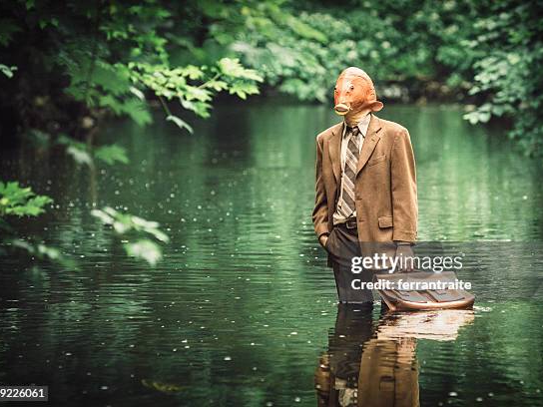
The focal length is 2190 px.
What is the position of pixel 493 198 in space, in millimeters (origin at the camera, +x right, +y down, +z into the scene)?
(3048, -75, 30010)

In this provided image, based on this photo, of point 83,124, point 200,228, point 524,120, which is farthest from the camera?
point 83,124

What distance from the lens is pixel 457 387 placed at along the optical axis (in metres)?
11.3

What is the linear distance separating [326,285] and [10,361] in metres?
5.06

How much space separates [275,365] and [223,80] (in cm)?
168

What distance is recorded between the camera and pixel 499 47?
99.3 ft

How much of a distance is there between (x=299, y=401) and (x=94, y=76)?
2.91 metres

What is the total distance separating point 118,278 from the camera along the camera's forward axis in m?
17.9

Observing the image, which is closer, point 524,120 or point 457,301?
point 457,301

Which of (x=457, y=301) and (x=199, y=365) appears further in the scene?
(x=457, y=301)

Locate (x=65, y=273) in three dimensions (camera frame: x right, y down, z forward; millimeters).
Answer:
(-1748, 597, 18567)

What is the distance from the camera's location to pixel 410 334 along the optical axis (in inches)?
533

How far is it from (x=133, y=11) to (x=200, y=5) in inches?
12.4

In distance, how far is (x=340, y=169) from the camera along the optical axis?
45.3 ft

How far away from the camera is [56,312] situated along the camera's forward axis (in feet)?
50.0

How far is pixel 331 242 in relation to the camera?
549 inches

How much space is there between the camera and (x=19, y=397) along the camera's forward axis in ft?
36.4

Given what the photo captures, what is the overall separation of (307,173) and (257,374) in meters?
26.4

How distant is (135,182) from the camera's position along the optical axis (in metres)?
35.2

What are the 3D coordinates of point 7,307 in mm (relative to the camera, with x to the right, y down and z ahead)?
(-1882, 744, 15610)

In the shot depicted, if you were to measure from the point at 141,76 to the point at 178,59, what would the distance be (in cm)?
315

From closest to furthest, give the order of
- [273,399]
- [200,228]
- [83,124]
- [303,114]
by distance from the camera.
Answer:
[273,399] < [200,228] < [83,124] < [303,114]

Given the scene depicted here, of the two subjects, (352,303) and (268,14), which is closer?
(268,14)
